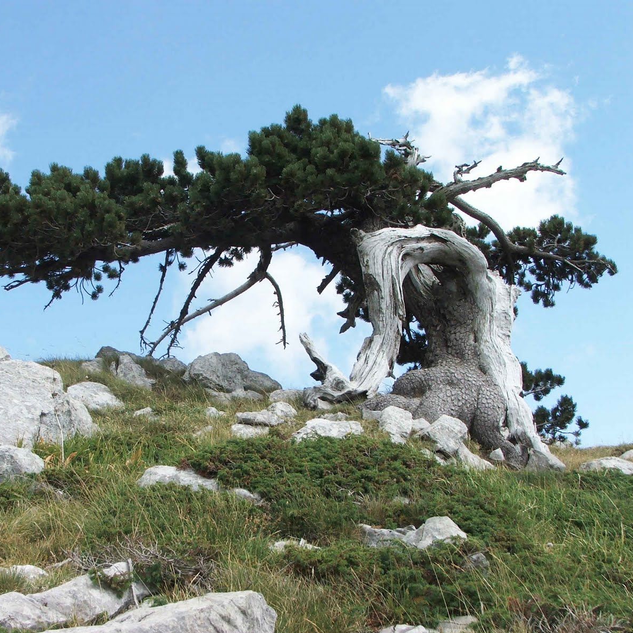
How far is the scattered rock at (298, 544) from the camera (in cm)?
598.8
